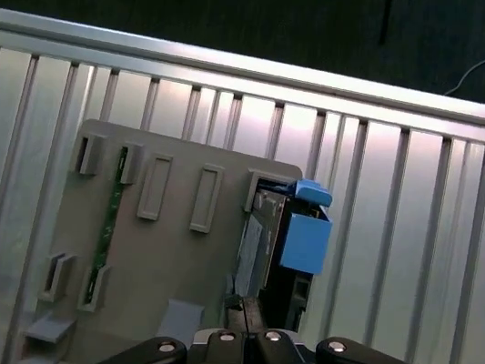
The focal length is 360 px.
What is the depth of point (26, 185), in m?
0.331
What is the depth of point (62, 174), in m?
0.330
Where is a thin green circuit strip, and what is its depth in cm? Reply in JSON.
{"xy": [101, 255], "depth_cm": 30.5}
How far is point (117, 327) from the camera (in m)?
0.318
